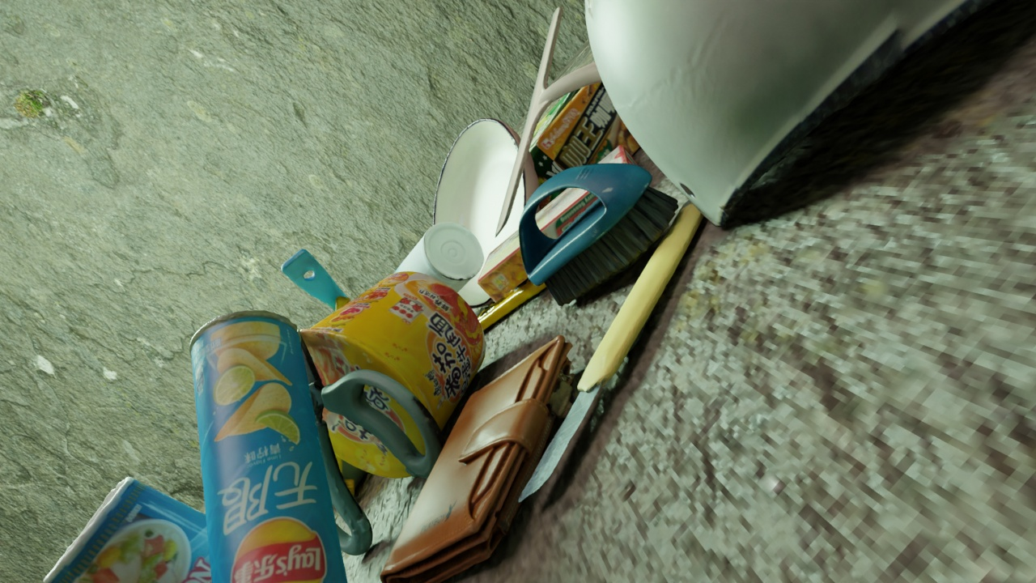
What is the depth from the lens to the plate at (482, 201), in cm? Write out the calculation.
Edge pixels: (519, 137), (460, 292)
True span across the view ≈ 17.0 cm
Span in pixels = √((519 − 460)² + (292 − 137)²) = 166 px
Focal length ≈ 740 px
Distance from the camera = focal length × true span ÷ span in pixels = 740 × 17.0 ÷ 166 = 75.8 cm
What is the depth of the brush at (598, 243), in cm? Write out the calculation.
Edge pixels: (529, 280), (646, 170)
True span across the view ≈ 10.2 cm
Span in pixels = √((646 − 529)² + (280 − 170)²) = 161 px
Distance from the camera = focal length × true span ÷ span in pixels = 740 × 10.2 ÷ 161 = 46.9 cm
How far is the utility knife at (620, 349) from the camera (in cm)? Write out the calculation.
Edge pixels: (694, 205), (523, 501)
True span across the view ≈ 17.6 cm
Span in pixels = √((694 − 523)² + (501 − 205)²) = 342 px
Distance from the camera = focal length × true span ÷ span in pixels = 740 × 17.6 ÷ 342 = 38.1 cm
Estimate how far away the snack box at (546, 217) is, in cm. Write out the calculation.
Edge pixels: (622, 145), (486, 295)
True span across the view ≈ 16.9 cm
Span in pixels = √((622 − 486)² + (295 − 145)²) = 202 px
Distance from the camera = focal length × true span ÷ span in pixels = 740 × 16.9 ÷ 202 = 61.9 cm
